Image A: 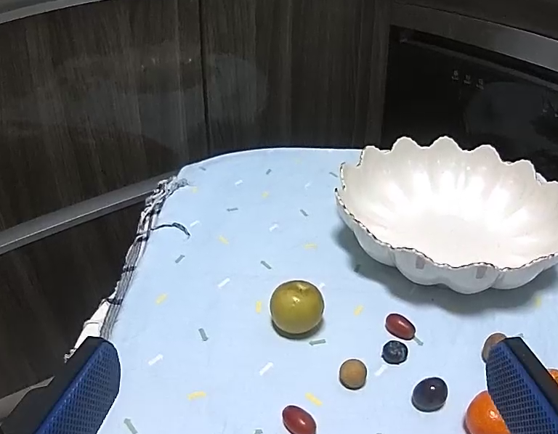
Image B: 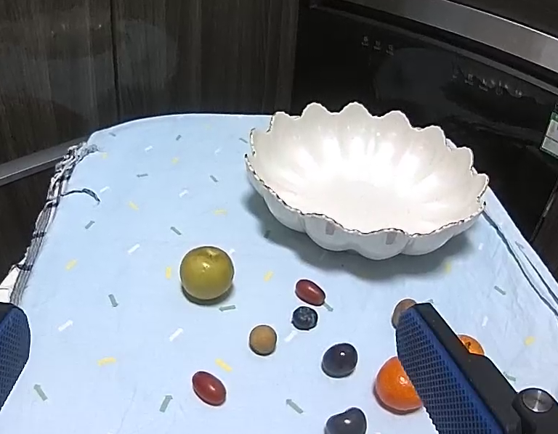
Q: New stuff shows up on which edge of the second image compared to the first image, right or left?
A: right
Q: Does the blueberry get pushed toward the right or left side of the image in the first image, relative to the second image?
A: right
